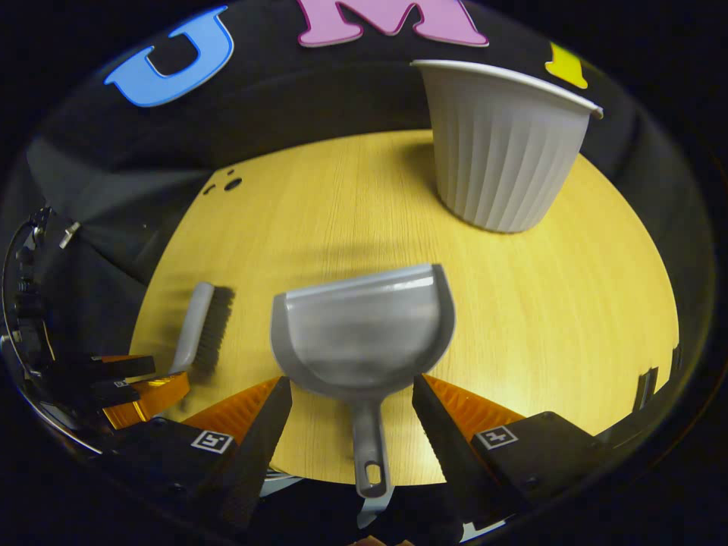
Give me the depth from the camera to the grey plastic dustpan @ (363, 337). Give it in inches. 11.4
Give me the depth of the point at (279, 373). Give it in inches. 10.8
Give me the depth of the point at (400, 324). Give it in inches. 11.4
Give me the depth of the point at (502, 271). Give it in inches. 11.9
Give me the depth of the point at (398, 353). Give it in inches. 10.7
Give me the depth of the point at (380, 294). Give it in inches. 12.2
